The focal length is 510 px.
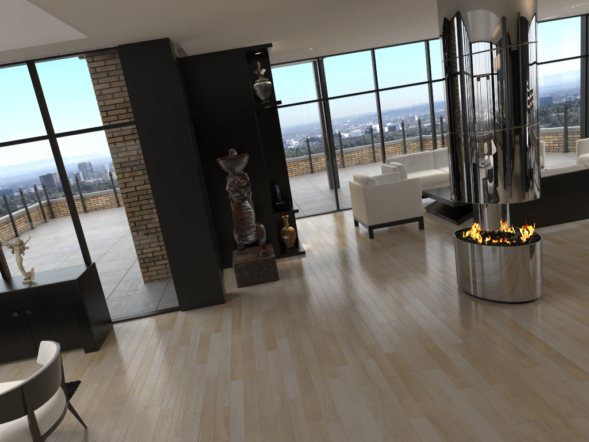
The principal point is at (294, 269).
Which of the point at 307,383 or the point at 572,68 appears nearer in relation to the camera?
the point at 307,383

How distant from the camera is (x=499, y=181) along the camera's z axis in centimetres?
410

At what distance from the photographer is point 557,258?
17.4 feet

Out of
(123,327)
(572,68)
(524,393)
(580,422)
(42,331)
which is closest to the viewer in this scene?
(580,422)

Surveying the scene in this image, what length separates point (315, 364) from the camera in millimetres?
3927

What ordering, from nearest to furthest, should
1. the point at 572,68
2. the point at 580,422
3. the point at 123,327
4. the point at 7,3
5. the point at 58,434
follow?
the point at 580,422, the point at 58,434, the point at 7,3, the point at 123,327, the point at 572,68

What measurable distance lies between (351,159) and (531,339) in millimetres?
6231

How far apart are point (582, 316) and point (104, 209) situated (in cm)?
455

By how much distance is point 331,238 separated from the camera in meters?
7.67

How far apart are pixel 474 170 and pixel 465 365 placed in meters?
1.67

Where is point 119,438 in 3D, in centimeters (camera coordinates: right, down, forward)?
(-116, 112, 338)

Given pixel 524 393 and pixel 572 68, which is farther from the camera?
pixel 572 68

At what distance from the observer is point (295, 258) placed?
691 centimetres

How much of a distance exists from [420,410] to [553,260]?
9.82 feet

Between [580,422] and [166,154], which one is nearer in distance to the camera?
[580,422]

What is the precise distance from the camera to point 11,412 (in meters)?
2.82

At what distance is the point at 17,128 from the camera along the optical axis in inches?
197

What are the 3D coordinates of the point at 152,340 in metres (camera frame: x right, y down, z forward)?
(-1.38, 0.69, 4.93)

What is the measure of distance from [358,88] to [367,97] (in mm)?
235

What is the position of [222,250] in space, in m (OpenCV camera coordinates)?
(-0.98, -0.26, 6.92)

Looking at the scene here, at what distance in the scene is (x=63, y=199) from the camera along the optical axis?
206 inches

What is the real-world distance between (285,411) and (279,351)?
914 mm

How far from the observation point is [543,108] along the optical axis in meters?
9.54
